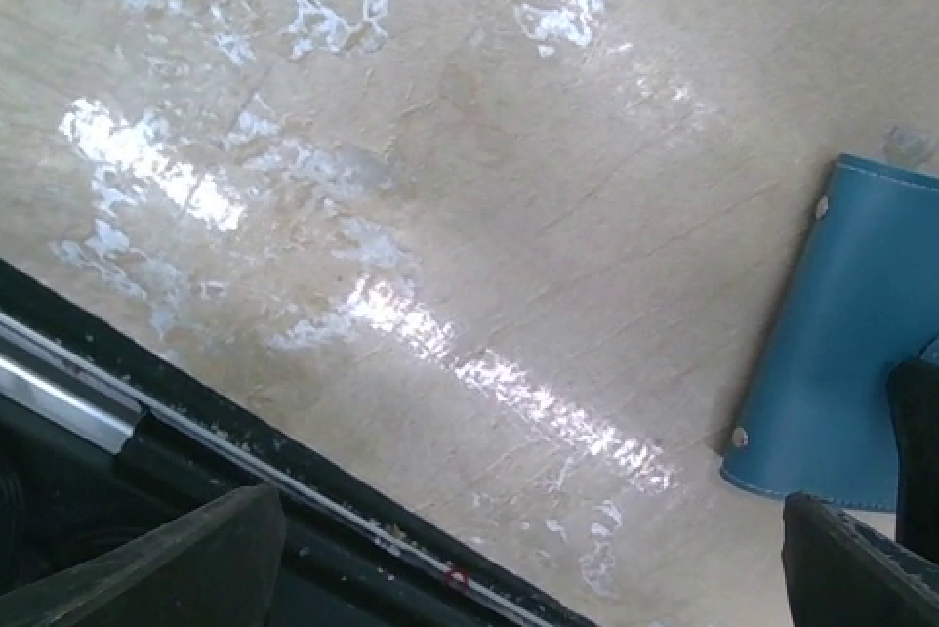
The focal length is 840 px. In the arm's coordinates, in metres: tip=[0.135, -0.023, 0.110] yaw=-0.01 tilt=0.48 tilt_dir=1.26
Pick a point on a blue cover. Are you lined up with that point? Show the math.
Blue cover: at (936, 254)
Where the gripper would land: (487, 319)
Error right in the picture ≈ 0.124 m
Error up in the picture ≈ 0.022 m
Picture right, in the arm's axes = (cos(yaw), sin(yaw)) = (cos(-0.01), sin(-0.01)) = (1.000, -0.010)
Picture up, in the arm's axes = (-sin(yaw), cos(yaw)) = (0.010, 1.000)
Move = error right · picture right + error up · picture up = 0.124 · (1.000, -0.010) + 0.022 · (0.010, 1.000) = (0.124, 0.021) m
Goal = tip + move = (0.135, -0.023) + (0.124, 0.021) = (0.259, -0.002) m
Distance to move = √(0.124² + 0.021²) = 0.126 m
Lined up (within 0.02 m)? 0.126 ≥ 0.02, so no
